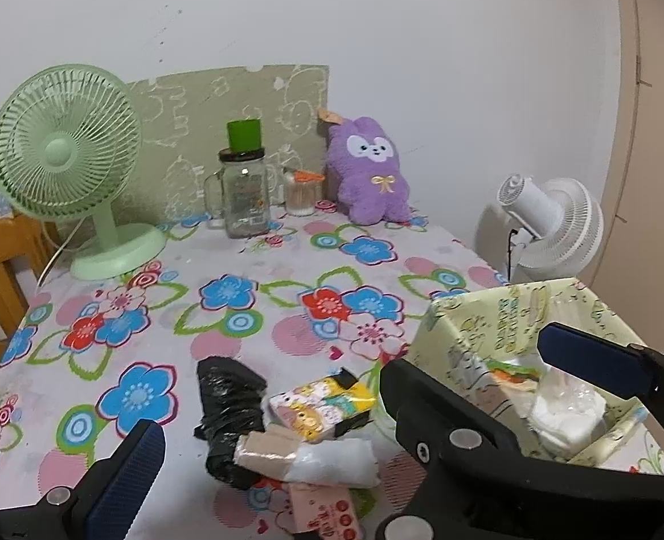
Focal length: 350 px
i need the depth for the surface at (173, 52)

19.0 inches

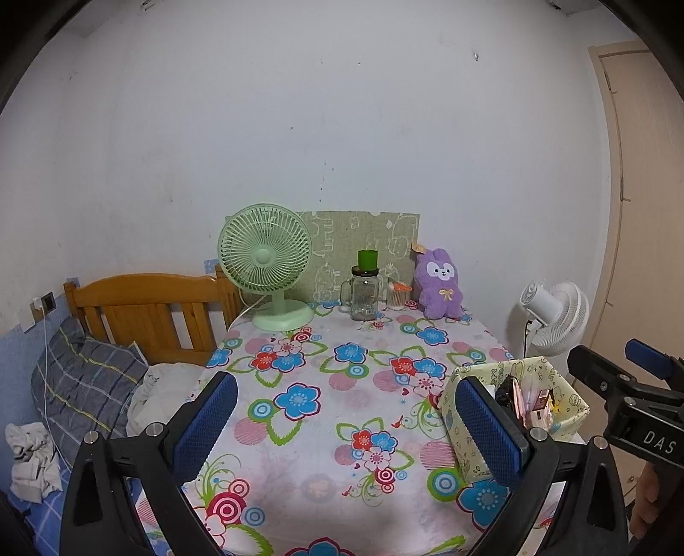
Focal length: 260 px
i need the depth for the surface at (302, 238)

22.1 inches

